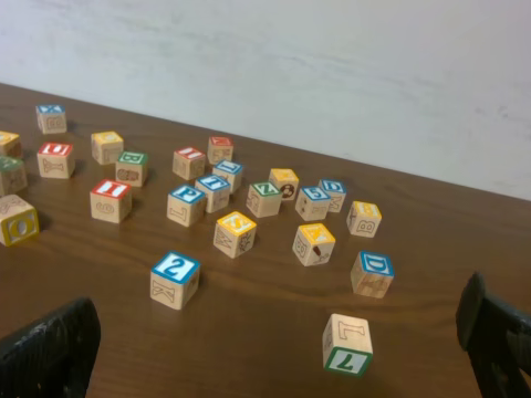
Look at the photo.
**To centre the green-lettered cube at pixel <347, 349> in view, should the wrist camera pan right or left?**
right

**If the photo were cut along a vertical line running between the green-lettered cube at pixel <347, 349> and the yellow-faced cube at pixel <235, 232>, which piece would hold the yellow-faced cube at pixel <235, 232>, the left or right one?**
left

